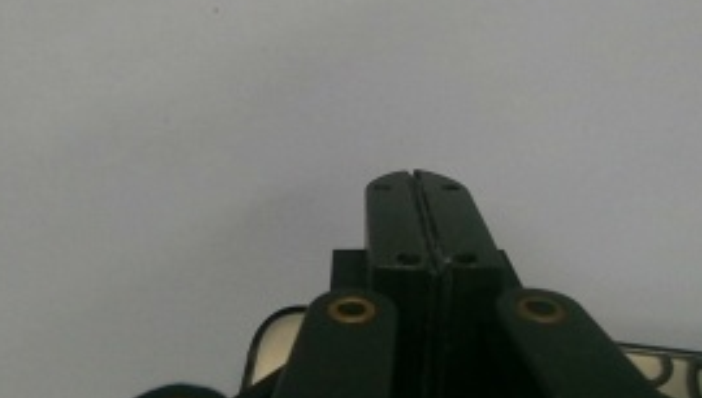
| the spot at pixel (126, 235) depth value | 5 inches. |
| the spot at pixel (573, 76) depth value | 6 inches. |
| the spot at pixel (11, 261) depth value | 5 inches. |
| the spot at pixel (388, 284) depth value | 3 inches. |
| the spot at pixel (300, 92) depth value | 6 inches. |
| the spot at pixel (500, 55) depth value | 6 inches. |
